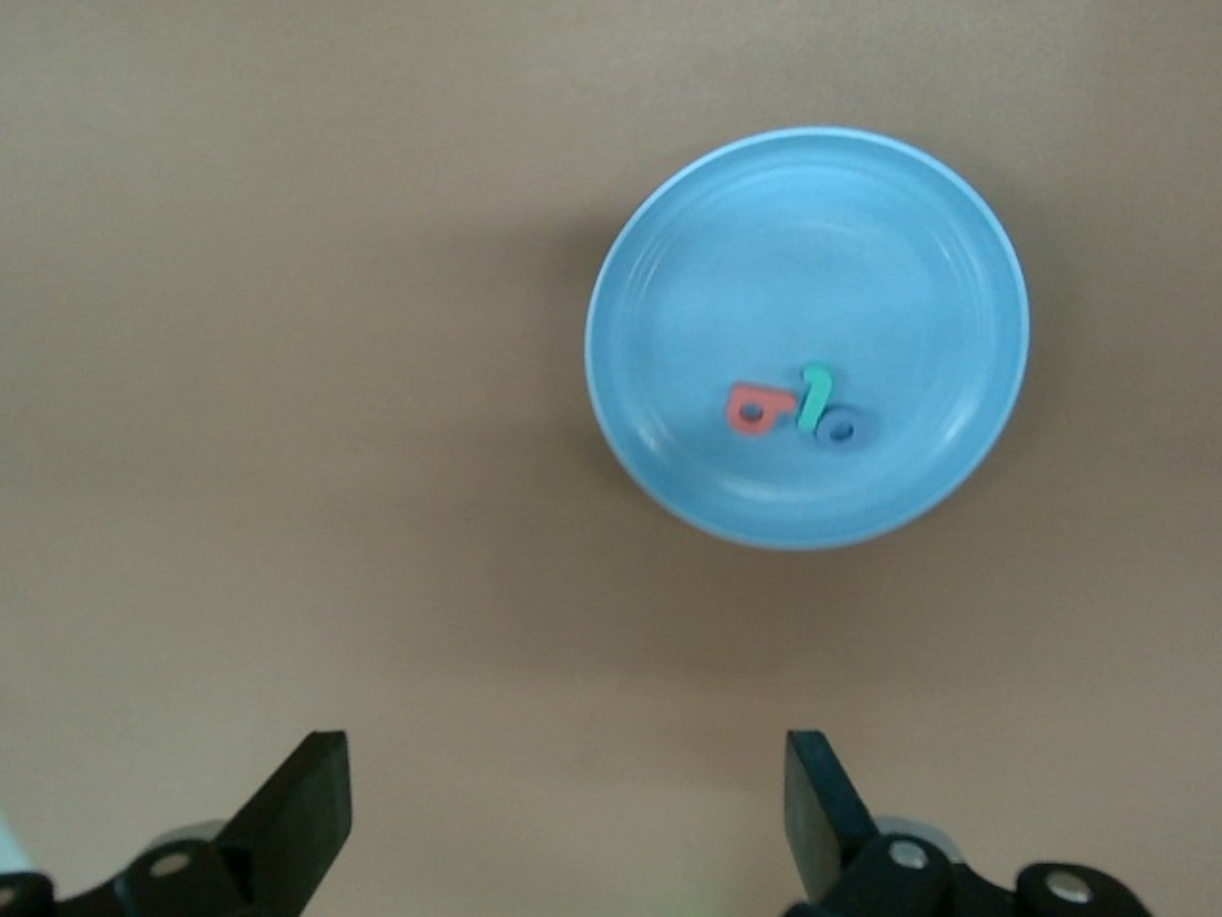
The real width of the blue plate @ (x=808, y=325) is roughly 19.5 centimetres.
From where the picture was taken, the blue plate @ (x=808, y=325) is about 34.9 centimetres away.
